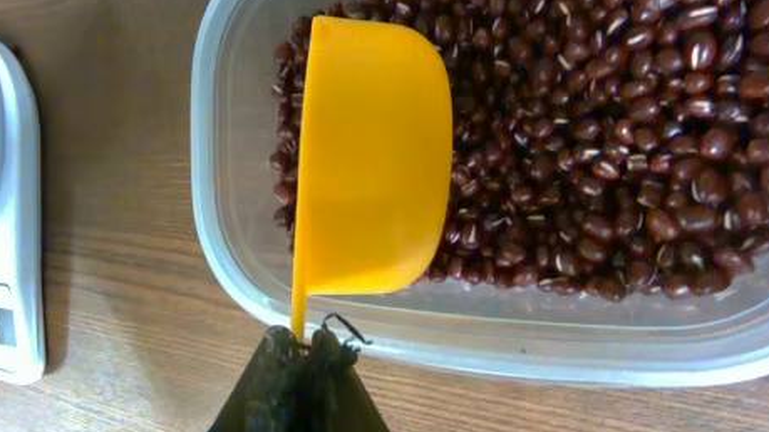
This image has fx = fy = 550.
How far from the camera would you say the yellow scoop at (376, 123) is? 103 millimetres
